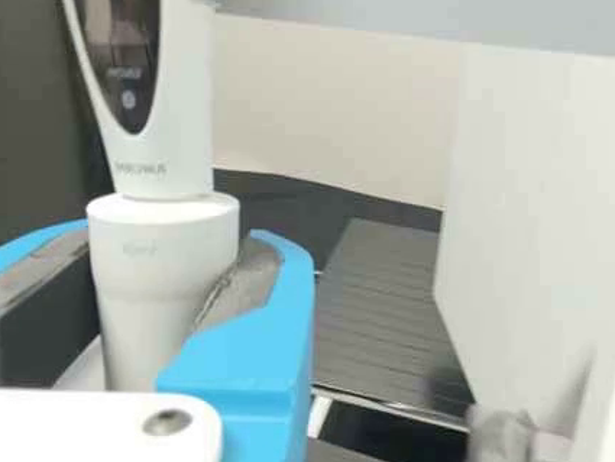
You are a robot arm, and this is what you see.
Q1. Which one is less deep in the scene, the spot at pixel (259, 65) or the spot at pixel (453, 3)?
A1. spot at pixel (453, 3)

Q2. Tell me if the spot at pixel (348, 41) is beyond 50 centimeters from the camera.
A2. Yes.

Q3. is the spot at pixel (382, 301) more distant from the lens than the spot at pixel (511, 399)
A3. Yes.

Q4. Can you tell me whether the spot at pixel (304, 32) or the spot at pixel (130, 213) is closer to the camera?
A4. spot at pixel (130, 213)

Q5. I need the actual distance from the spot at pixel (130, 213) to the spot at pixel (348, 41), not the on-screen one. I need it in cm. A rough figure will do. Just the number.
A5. 93

